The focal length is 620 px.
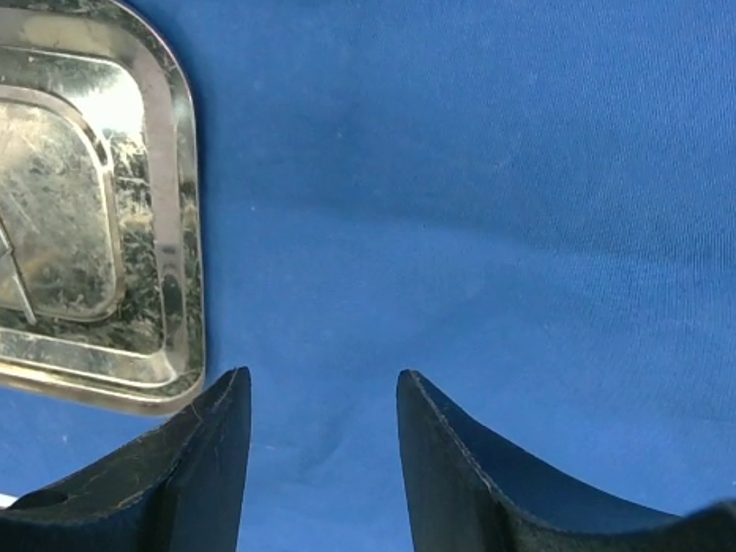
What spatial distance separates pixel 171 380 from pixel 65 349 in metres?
0.05

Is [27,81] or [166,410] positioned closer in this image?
[27,81]

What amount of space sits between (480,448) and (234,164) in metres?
0.14

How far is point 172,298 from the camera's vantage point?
0.23 m

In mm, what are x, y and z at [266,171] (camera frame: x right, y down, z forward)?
(-33, -33, 198)

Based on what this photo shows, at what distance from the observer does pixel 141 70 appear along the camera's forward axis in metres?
0.19

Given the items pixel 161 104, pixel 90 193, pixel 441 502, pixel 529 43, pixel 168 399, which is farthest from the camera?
pixel 168 399

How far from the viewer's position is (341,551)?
11.43 inches

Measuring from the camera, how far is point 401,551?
0.28 m

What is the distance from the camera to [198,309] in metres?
0.23

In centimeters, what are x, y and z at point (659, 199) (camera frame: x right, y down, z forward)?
(8.3, -2.2, 18.4)

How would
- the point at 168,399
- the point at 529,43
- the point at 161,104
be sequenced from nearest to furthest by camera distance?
the point at 529,43 → the point at 161,104 → the point at 168,399

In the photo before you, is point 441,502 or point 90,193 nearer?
point 441,502

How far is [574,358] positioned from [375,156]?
0.319ft

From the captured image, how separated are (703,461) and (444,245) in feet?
0.42

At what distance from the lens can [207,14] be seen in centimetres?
17.7

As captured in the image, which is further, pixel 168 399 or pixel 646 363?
pixel 168 399

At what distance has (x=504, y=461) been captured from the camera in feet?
0.29

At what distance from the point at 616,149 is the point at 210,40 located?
0.392 ft

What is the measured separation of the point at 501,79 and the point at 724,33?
0.177 feet

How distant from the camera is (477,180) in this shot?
7.46 inches

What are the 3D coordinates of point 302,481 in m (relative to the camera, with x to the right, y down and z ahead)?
(-0.029, 0.091, 0.270)

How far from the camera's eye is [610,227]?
0.625 ft
